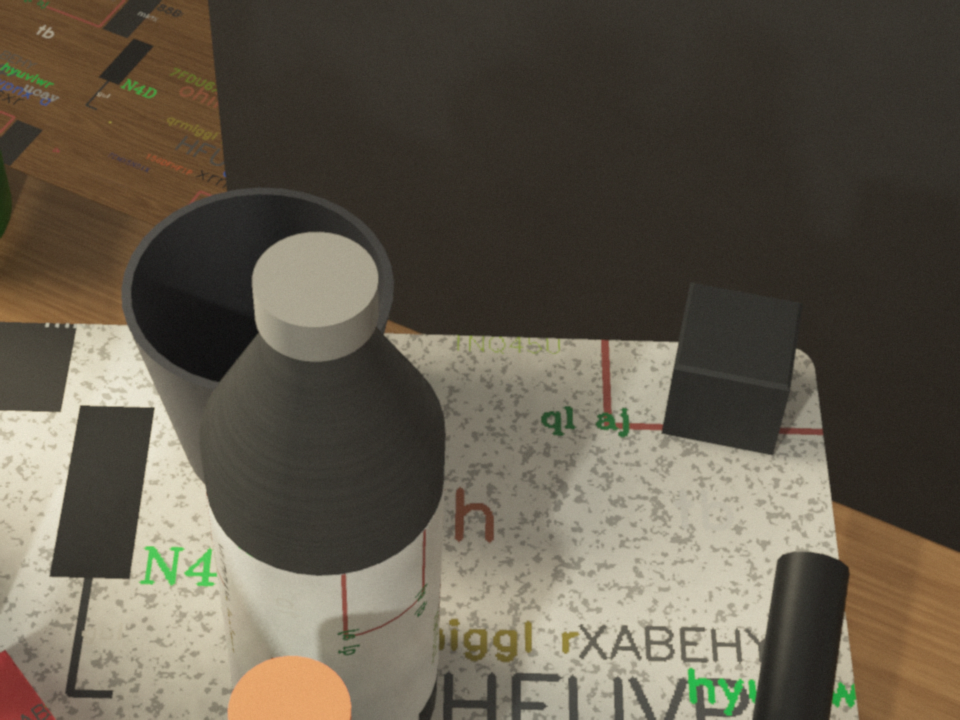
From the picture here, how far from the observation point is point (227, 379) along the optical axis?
0.491 metres

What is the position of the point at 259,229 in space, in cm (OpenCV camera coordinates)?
(-7.5, -4.4, 64.4)

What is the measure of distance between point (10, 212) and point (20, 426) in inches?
4.07

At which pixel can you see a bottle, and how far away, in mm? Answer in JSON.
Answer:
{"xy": [328, 485], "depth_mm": 476}

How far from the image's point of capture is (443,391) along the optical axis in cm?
68.8

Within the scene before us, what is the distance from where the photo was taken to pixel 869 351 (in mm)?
1104

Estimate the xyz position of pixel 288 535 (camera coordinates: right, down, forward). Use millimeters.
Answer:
(-49, 45, 484)

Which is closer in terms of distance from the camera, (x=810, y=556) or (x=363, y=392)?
(x=363, y=392)

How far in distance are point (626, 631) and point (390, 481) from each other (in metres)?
0.173

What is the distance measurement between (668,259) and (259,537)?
66.7 centimetres

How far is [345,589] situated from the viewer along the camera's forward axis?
50.4cm

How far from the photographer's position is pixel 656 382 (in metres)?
0.694

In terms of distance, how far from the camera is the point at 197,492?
0.657 metres

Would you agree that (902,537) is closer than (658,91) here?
Yes

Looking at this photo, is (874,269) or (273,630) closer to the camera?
(273,630)

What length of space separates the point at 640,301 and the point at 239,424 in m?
0.707

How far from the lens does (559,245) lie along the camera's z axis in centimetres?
116.2

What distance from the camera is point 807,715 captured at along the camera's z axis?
0.538m
